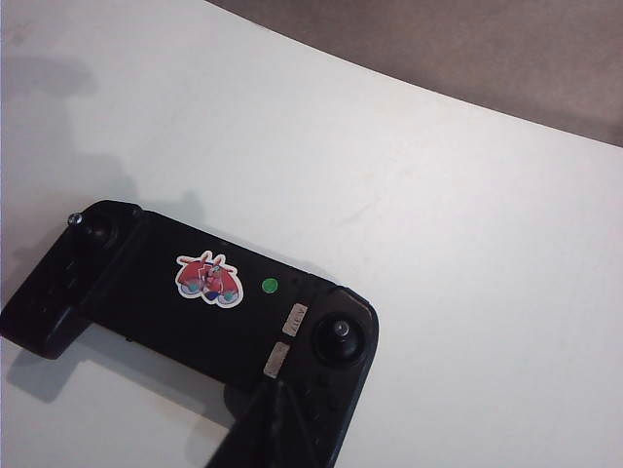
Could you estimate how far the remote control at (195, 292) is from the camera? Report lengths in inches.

Approximately 10.5 inches.

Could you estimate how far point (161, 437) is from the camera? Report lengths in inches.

Approximately 10.8 inches.

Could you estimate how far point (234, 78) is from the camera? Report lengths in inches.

Approximately 14.4 inches.

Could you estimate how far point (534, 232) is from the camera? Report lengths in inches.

Approximately 11.5 inches.

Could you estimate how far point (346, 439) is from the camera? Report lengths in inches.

Approximately 10.3 inches.

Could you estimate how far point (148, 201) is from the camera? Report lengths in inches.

Approximately 13.2 inches.

